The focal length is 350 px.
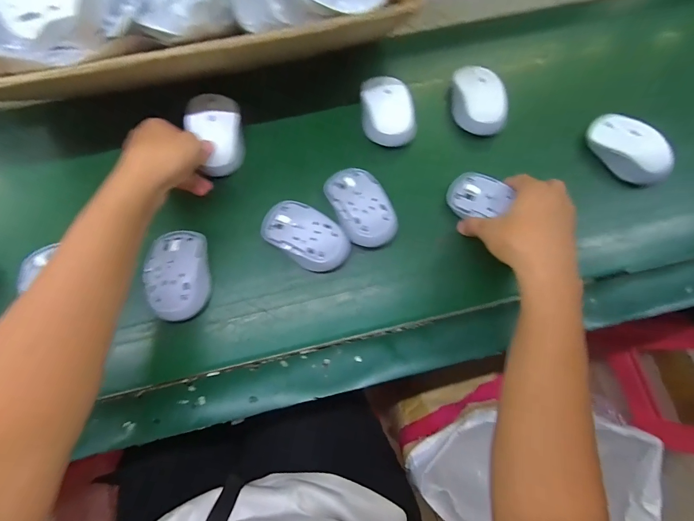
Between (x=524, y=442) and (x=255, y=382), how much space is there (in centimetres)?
26.6

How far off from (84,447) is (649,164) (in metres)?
0.679

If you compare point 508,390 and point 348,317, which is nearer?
point 508,390

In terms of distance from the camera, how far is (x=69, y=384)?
0.873 feet

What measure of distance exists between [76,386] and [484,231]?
38.3 centimetres

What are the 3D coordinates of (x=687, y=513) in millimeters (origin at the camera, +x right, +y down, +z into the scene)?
(981, 730, 1012)

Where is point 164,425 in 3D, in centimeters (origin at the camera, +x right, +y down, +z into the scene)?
(-18.9, 17.0, 36.3)

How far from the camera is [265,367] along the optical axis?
38.4 cm

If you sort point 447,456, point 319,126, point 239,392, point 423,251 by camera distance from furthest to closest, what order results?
point 447,456, point 319,126, point 423,251, point 239,392

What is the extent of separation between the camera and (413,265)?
1.392 feet

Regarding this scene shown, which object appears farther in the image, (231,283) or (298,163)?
(298,163)

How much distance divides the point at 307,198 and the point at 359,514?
1.337 feet

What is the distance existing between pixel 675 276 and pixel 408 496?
1.530 feet

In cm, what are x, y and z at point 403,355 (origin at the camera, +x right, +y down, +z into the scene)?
(6.2, 10.5, 38.7)

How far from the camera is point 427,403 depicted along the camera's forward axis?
62.4 cm

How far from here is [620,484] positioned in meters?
0.569

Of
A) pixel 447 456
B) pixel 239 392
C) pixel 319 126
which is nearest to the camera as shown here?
pixel 239 392

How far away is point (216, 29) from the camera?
1.128 ft

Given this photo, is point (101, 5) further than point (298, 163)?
No

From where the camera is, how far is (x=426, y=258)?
423 mm

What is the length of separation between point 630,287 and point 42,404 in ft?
1.888

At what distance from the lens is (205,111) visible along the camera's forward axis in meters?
0.418

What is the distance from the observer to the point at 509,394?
32.5cm
